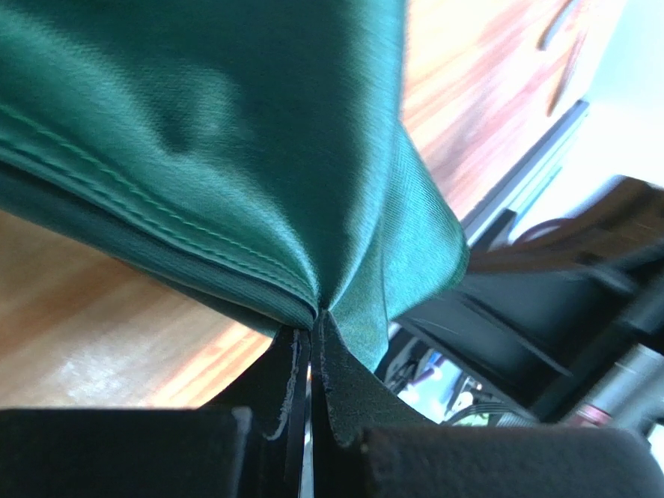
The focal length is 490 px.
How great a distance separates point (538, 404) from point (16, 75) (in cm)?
19.7

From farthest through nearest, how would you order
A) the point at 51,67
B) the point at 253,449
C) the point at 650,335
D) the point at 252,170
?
the point at 650,335 > the point at 252,170 > the point at 51,67 > the point at 253,449

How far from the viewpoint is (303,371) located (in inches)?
3.77

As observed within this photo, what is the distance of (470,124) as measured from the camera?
244mm

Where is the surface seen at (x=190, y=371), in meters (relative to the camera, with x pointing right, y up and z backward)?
(-0.042, -0.036, -0.141)

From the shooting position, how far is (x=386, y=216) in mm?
156

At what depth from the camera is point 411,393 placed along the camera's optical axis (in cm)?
36.6

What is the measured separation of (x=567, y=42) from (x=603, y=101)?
23.8 cm

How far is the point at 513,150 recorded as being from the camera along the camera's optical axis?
0.35 meters

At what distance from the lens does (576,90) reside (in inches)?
16.84

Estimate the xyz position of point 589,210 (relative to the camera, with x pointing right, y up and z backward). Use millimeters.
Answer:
(108, 16, -208)

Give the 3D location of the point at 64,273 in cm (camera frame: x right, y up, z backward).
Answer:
(-5.1, -0.5, -9.0)

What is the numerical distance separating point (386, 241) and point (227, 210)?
65 mm

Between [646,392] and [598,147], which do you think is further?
[598,147]

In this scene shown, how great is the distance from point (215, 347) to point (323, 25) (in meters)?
0.09

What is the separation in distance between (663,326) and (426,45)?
0.438 feet

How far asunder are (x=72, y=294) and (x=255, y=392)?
0.04 metres

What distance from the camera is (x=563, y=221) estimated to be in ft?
0.69

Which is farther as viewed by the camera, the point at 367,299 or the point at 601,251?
the point at 601,251

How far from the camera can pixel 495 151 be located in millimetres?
312

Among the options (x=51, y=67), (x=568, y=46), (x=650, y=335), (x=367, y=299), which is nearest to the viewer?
(x=51, y=67)

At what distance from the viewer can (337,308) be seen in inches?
5.71

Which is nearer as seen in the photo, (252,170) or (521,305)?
(252,170)
